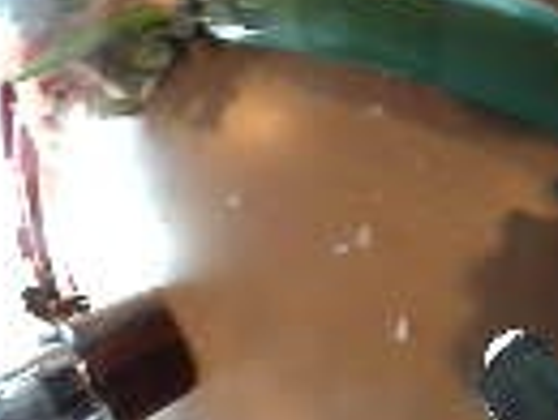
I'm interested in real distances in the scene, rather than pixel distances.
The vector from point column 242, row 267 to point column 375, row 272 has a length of 3.6 in.
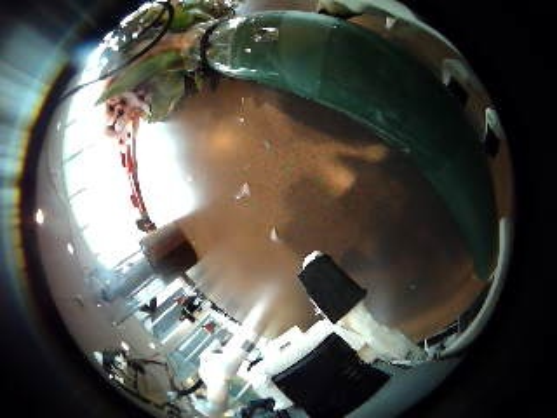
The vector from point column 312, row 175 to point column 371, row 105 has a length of 1.9 in.
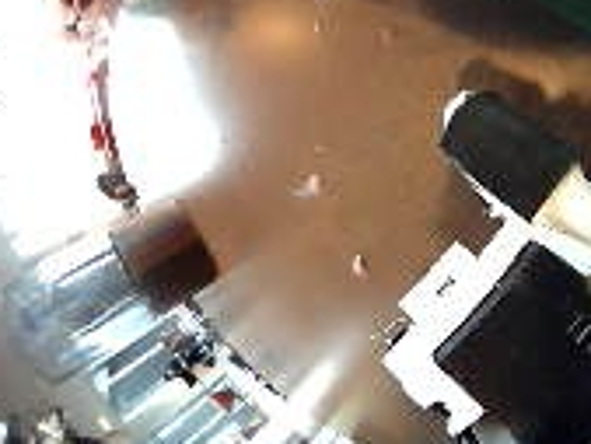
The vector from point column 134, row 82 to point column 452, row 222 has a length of 14.5 in.
